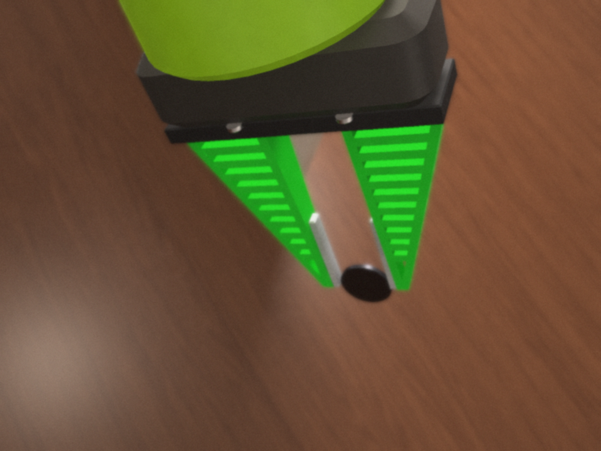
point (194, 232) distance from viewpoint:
47 inches
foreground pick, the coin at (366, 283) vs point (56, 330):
the coin at (366, 283)
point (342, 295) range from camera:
47 inches
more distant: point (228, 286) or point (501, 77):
point (501, 77)
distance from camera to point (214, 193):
49 inches
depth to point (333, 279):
9 inches
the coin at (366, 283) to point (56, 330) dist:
37 inches
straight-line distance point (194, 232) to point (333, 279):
39 inches
